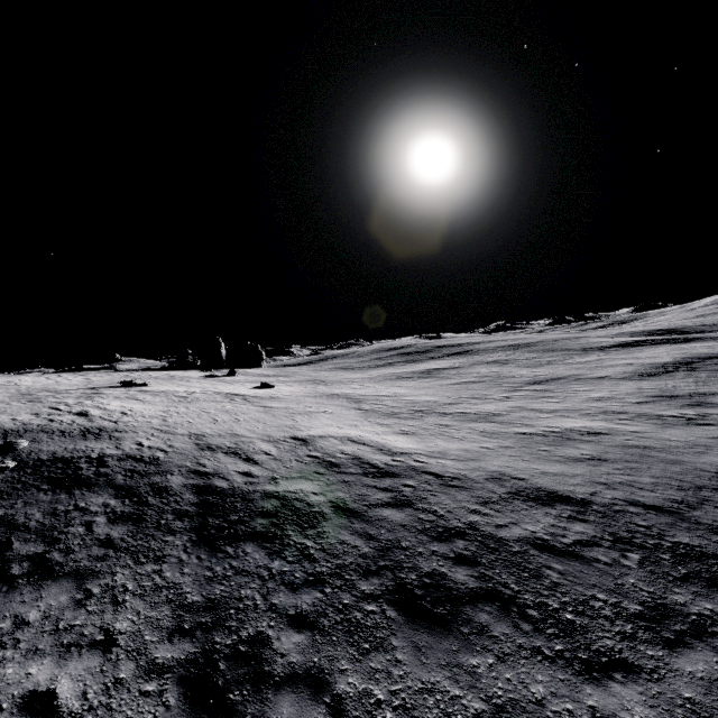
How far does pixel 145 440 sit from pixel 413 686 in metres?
14.6

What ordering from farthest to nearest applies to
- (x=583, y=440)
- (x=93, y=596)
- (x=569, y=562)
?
(x=583, y=440), (x=569, y=562), (x=93, y=596)

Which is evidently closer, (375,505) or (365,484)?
(375,505)

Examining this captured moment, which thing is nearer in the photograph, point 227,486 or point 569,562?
point 569,562

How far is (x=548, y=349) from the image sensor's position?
6144cm

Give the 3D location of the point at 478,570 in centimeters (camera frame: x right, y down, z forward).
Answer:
(287, 508, 862)

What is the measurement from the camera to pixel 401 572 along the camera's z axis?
28.4ft

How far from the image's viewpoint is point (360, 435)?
61.2 feet

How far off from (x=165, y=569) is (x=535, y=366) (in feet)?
151

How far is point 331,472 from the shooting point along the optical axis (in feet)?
46.0

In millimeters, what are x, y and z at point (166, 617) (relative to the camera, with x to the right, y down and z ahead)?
(-3955, 5315, 7379)

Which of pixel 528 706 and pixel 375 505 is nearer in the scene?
pixel 528 706

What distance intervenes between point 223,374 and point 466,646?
60655mm

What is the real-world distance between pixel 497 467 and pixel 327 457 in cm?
706

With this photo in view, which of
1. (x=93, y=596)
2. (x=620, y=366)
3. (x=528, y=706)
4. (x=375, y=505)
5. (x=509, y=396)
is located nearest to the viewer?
(x=528, y=706)

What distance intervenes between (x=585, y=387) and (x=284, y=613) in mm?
29456

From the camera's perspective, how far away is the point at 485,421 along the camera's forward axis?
2134 cm

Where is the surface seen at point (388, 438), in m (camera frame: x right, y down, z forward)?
(1.53, 4.06, 18.44)

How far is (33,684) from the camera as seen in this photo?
5.96 m

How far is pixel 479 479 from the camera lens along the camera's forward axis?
13.5 metres

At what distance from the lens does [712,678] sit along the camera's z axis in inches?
232

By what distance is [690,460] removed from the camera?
13672 millimetres

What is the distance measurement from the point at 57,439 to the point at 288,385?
30.1m
